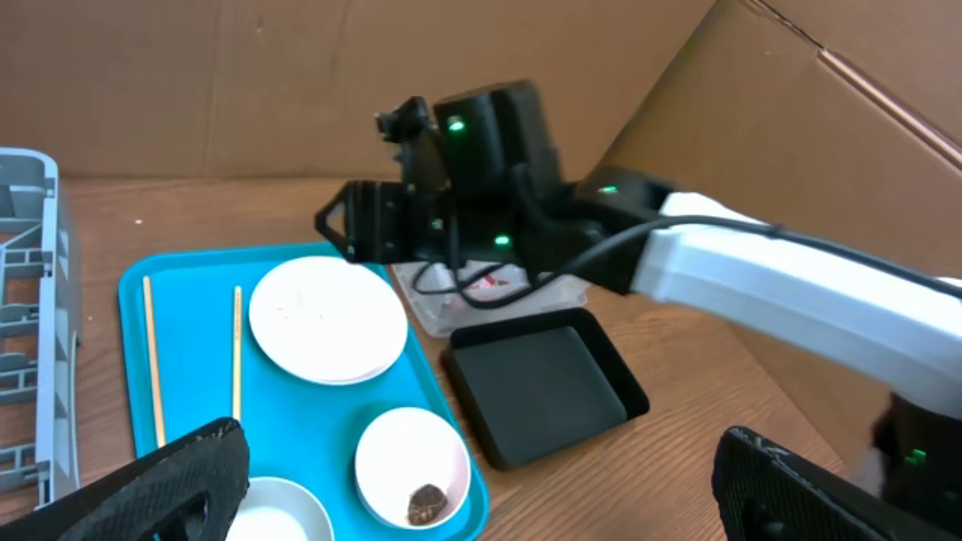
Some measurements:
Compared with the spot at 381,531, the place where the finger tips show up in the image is higher.
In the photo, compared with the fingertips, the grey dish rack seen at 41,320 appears higher.
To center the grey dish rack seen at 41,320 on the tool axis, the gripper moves 34.4 cm to the left and 12.8 cm down.
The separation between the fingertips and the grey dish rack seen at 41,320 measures 44.4 cm.
